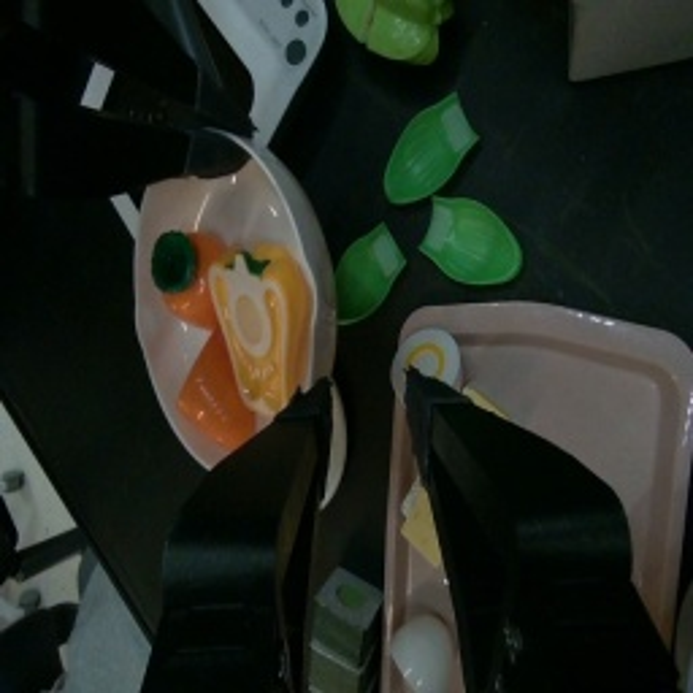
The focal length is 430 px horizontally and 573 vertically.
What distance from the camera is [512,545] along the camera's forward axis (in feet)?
0.241

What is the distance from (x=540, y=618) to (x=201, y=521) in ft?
0.189

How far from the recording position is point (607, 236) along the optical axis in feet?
0.691

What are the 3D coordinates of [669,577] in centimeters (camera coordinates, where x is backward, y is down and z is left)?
(-20.3, 8.5, -15.5)

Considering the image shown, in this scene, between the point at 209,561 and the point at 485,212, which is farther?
the point at 485,212

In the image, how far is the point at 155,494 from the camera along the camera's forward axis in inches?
13.59

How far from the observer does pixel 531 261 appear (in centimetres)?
22.5

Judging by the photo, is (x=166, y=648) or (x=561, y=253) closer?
(x=166, y=648)

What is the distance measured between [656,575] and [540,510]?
0.191 m

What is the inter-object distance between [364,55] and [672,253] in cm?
18.2

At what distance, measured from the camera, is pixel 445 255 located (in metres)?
0.237

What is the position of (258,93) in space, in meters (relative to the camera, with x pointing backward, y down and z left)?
(-0.240, -0.107, 0.051)

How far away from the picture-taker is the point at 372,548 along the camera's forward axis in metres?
0.271

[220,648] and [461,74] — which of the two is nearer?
[220,648]

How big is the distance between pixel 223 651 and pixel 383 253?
0.670ft

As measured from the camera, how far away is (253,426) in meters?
0.222

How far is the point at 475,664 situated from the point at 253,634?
0.193ft

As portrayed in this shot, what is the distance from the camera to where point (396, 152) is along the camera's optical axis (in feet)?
0.791

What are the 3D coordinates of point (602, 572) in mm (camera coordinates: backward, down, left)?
(-71, 29, -43)

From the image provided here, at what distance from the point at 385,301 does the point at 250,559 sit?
0.198 m

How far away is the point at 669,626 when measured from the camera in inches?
8.06
